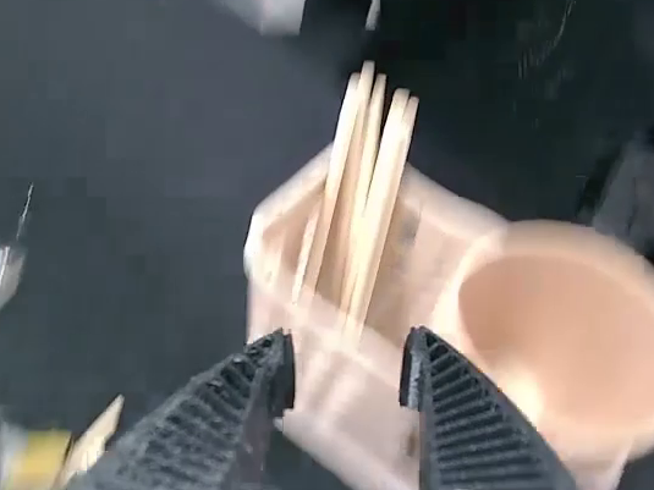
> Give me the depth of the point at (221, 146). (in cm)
40.2 cm.
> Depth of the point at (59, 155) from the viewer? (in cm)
37.9 cm.
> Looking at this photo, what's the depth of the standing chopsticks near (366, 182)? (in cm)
23.0 cm.
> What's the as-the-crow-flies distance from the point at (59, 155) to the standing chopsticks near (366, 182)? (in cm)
24.9 cm.
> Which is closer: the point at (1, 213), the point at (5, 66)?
The point at (1, 213).
